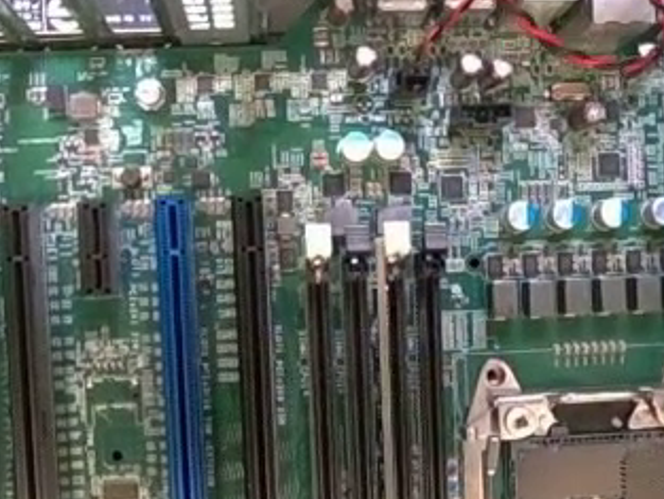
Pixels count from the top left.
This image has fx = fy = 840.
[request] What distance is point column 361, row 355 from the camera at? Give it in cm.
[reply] Somewhere near 23.3cm.
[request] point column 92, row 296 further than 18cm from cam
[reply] yep
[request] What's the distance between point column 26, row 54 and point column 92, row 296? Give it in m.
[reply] About 0.069m.
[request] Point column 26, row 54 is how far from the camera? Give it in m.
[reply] I'd say 0.235m.
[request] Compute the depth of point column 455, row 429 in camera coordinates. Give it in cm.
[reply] The camera is 23.7cm from point column 455, row 429.
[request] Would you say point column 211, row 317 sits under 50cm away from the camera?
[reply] yep
